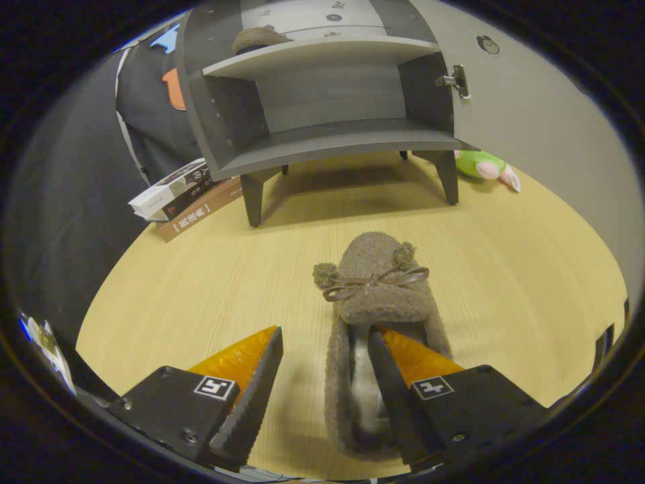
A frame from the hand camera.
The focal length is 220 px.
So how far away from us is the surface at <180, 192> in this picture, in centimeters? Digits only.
38.3

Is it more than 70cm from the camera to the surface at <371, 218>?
No

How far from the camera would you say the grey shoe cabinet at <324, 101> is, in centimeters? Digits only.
40.4

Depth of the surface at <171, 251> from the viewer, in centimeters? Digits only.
36.4

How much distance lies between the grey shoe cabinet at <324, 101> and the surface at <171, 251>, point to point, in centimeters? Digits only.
49.3

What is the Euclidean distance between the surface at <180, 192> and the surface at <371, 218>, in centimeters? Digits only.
38.5

